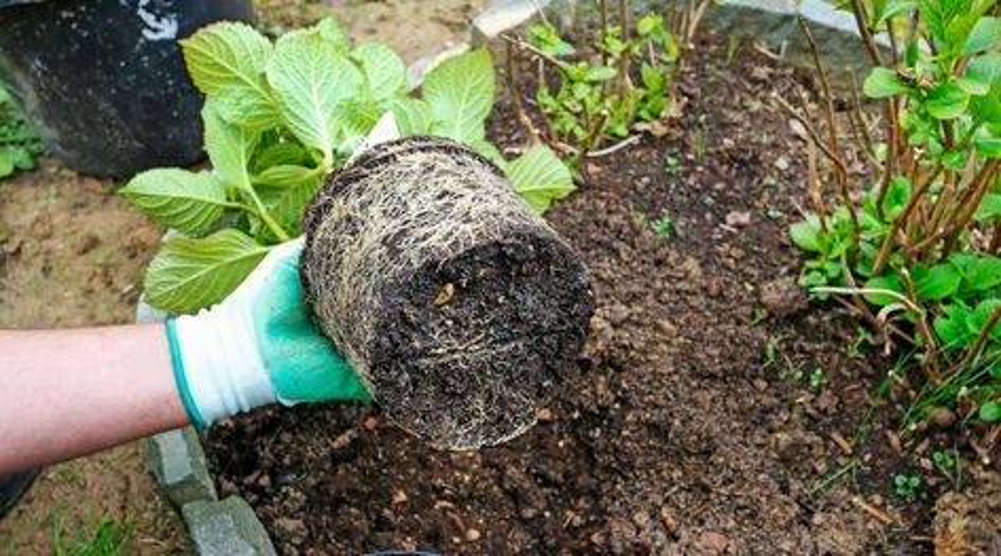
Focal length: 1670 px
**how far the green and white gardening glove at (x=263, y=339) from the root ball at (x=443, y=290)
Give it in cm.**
15.2 centimetres

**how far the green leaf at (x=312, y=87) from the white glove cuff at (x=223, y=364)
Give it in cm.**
21.3 centimetres

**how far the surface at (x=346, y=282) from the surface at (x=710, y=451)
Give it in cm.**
34.0 centimetres

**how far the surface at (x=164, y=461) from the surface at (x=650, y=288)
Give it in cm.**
39.1 centimetres

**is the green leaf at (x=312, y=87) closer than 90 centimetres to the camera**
Nope

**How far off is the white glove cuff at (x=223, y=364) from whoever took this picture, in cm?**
107.0 centimetres

